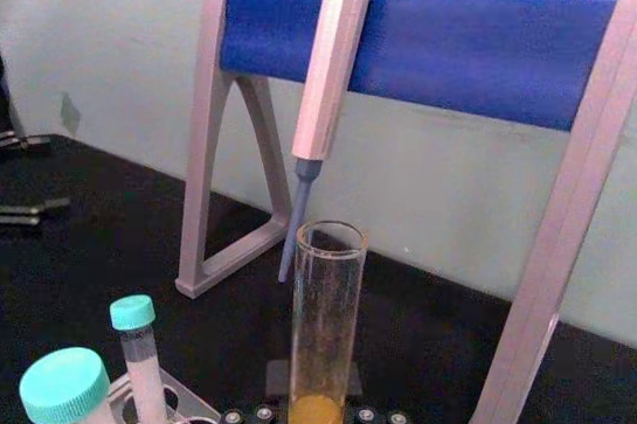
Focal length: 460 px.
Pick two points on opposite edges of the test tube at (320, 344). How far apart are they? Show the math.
Real size ~ 1.7 cm
Opposite edges: (292, 342), (353, 347)
Apparent size = sqrt((353 - 292)**2 + (347 - 342)**2) = 61 px
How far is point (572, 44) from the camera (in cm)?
22.7
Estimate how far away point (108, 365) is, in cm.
36.9
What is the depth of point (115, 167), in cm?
71.0
